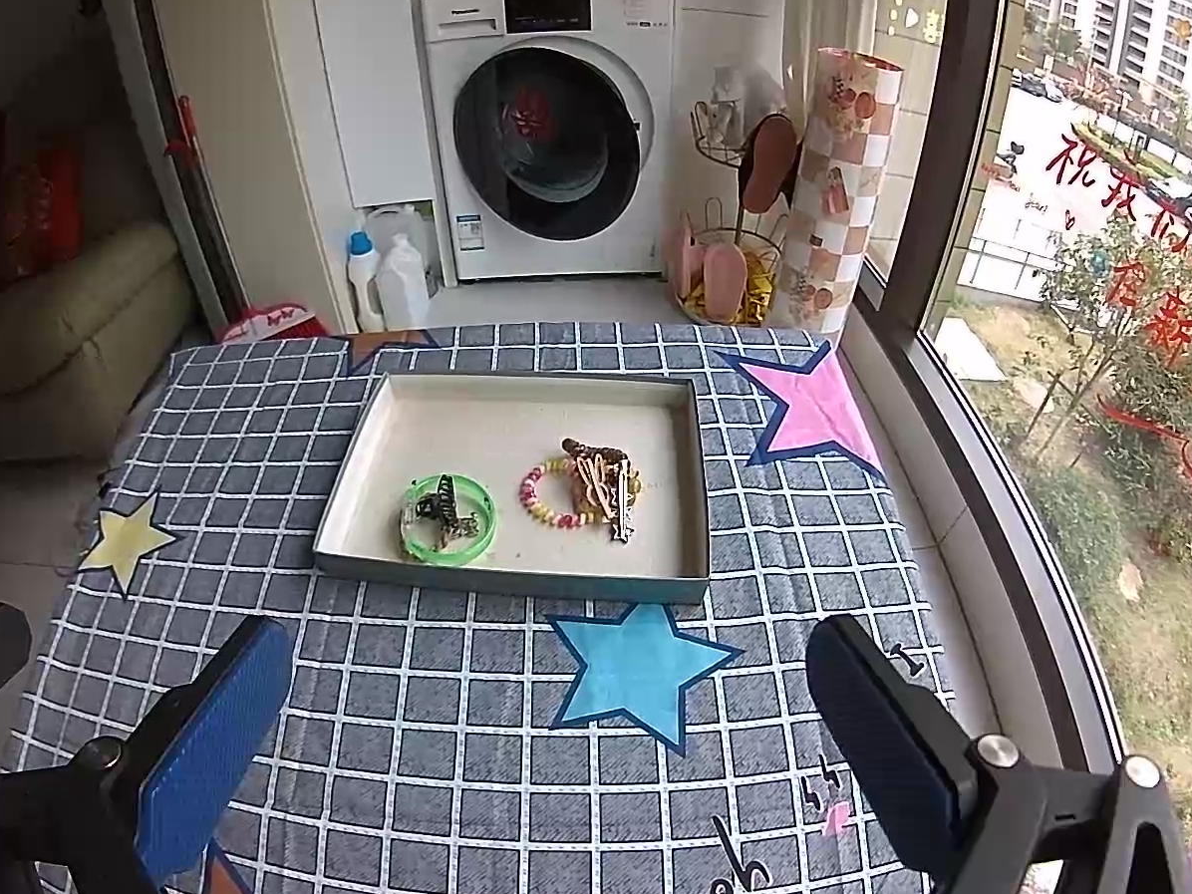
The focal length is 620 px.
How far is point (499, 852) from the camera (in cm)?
30.9
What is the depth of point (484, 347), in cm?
63.2
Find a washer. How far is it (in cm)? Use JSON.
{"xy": [554, 137], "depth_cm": 127.0}
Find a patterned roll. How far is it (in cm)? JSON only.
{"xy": [841, 186], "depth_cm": 97.0}
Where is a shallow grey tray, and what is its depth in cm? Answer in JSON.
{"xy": [507, 572], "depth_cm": 41.1}
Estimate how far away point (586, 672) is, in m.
0.392
